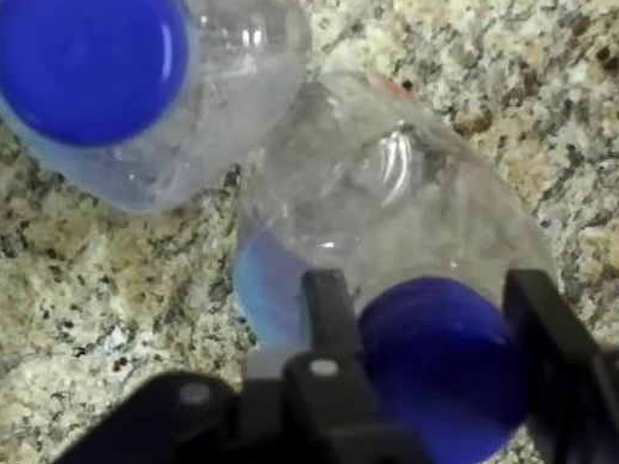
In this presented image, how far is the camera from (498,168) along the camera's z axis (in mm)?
321

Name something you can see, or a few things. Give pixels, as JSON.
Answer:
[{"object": "clear bottle", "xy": [388, 174]}]

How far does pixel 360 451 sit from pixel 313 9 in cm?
23.1

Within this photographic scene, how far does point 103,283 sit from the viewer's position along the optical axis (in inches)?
12.90

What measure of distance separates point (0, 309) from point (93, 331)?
3.6cm

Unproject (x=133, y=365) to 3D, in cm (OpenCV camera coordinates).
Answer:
(-6.7, 5.1, 33.5)

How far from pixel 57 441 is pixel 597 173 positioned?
228 millimetres

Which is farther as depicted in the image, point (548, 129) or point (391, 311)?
point (548, 129)

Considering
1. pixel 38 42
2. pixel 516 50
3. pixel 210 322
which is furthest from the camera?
pixel 210 322

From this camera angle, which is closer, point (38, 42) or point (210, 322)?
point (38, 42)

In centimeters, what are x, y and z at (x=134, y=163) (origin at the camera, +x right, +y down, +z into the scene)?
(-3.4, -1.3, 17.0)

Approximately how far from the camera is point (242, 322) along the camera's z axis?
333 millimetres

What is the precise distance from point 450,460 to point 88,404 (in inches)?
8.70

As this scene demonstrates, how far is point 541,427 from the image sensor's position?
148 millimetres

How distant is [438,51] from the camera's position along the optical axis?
0.312m

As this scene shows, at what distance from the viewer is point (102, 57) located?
13.3 cm

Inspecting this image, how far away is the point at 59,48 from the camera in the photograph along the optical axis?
0.133m

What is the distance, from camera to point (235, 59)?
16.9 centimetres
